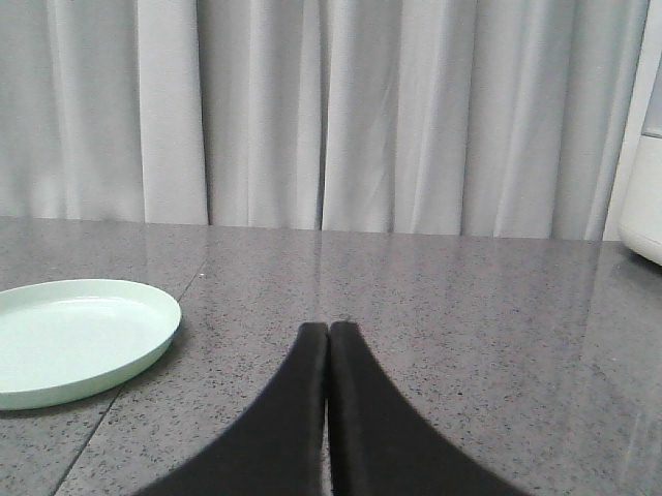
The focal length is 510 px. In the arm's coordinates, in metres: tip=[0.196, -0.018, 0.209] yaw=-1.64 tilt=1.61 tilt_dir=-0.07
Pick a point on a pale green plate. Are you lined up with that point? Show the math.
Pale green plate: pixel (79, 336)
Going straight down, the gripper lands: below the image
Offset right in the image ≈ -0.191 m
Offset up in the image ≈ 0.259 m
Image right, in the arm's axes = (cos(yaw), sin(yaw)) = (cos(-1.64), sin(-1.64)) = (-0.069, -0.998)
Image up, in the arm's axes = (-sin(yaw), cos(yaw)) = (0.998, -0.069)
Move = offset right * image right + offset up * image up = -0.191 * (-0.069, -0.998) + 0.259 * (0.998, -0.069) = (0.272, 0.173) m
Target = tip + move = (0.196, -0.018) + (0.272, 0.173) = (0.468, 0.155) m
Length of the move = sqrt(0.272^2 + 0.173^2) = 0.322 m
Lined up (within 0.02 m)? 0.322 >= 0.02, so no
